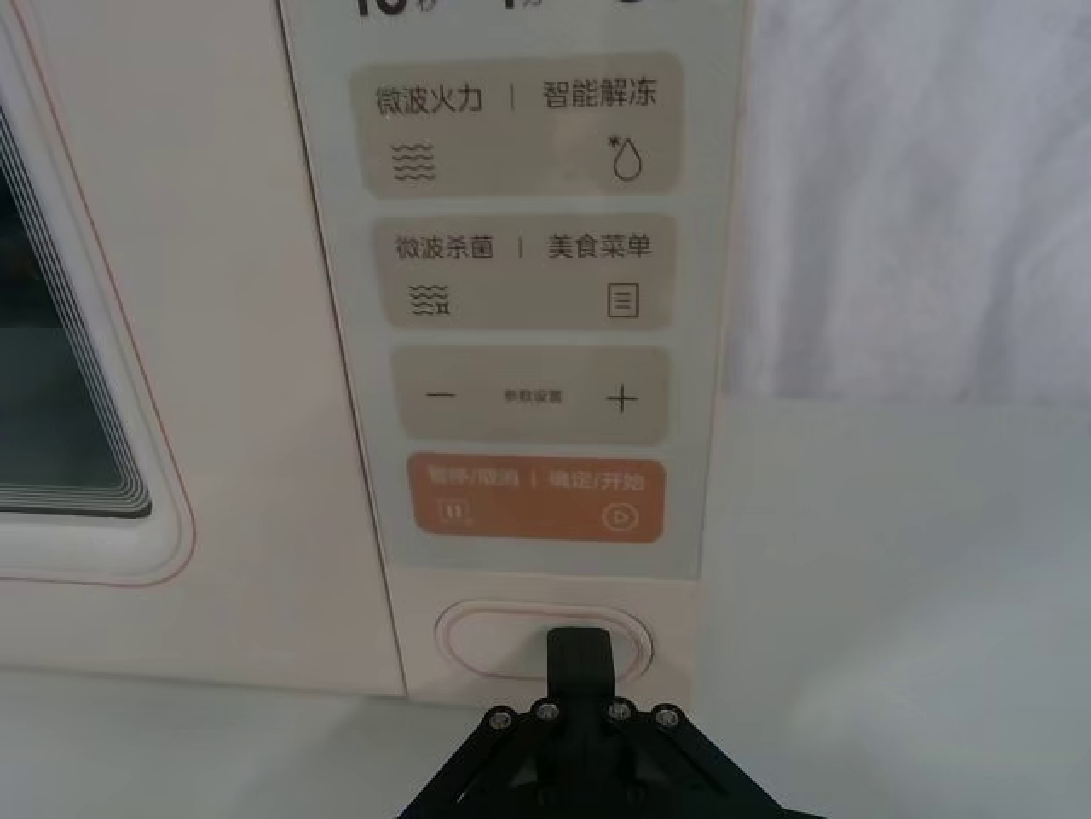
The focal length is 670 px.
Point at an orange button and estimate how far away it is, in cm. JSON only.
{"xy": [532, 495], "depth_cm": 15.4}
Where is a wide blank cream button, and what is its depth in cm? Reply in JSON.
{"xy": [513, 637], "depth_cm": 17.6}
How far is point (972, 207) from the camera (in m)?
0.399
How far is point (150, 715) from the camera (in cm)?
20.8
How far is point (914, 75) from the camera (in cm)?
37.0
